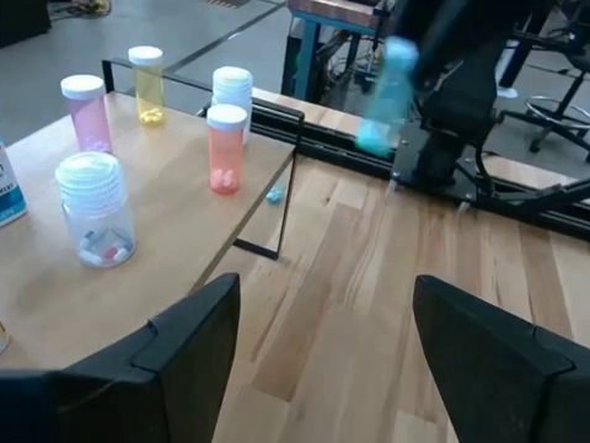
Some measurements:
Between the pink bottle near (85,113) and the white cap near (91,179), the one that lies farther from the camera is the pink bottle.
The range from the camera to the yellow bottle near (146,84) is 0.34 m.
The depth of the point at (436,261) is 0.49 m.
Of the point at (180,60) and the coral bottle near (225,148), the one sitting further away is the point at (180,60).
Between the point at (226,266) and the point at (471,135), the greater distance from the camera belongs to the point at (471,135).
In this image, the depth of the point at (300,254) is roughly 0.47 m.
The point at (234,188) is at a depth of 0.30 m.
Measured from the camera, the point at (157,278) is 0.23 m away.
